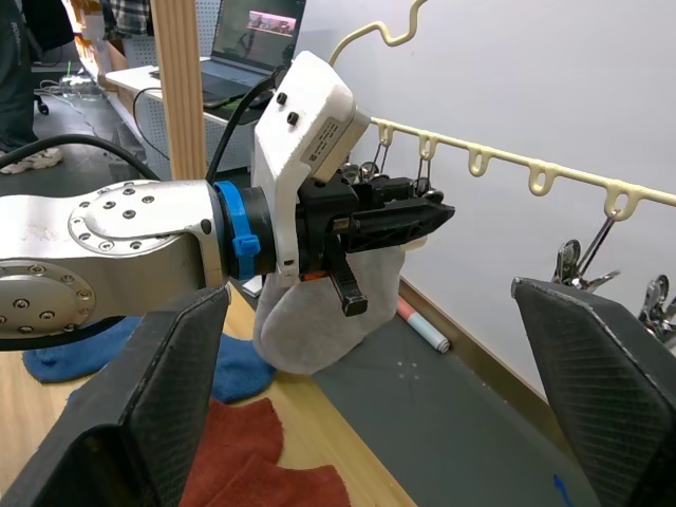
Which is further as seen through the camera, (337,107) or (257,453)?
(257,453)

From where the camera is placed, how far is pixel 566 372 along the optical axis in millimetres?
83

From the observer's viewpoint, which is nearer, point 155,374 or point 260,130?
point 155,374

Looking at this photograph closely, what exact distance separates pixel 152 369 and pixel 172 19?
1.600 feet

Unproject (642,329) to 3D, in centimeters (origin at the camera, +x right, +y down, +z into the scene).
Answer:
(5.3, 1.3, 7.2)

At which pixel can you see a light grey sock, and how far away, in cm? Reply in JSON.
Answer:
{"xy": [317, 313], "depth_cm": 29.8}

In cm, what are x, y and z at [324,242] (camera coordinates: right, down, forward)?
(-0.7, -0.5, 21.9)

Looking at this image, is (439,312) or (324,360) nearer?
(324,360)

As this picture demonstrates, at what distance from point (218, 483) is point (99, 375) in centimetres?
27.9

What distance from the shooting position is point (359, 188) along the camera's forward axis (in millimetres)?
240

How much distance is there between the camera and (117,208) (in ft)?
0.636

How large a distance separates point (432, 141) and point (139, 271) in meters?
0.200

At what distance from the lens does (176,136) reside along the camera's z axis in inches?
20.78

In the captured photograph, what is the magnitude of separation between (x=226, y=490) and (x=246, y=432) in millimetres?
47

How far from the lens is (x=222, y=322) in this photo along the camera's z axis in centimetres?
10.1

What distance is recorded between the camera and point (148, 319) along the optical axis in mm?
78

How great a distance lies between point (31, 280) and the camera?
168 millimetres

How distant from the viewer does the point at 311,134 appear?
17.2 cm
